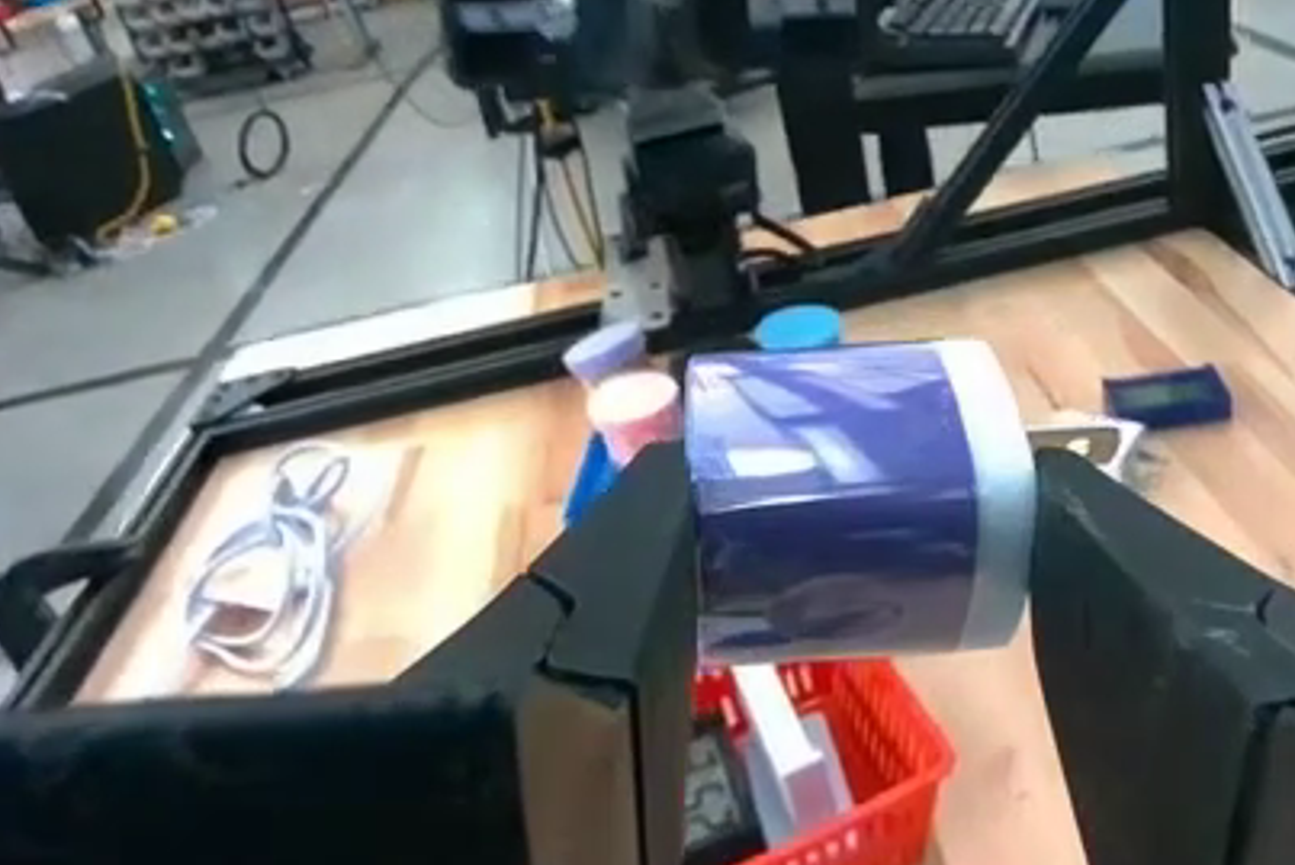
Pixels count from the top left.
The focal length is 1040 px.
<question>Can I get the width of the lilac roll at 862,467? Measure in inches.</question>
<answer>1.2</answer>
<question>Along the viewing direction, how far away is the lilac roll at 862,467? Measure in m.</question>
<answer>0.094</answer>
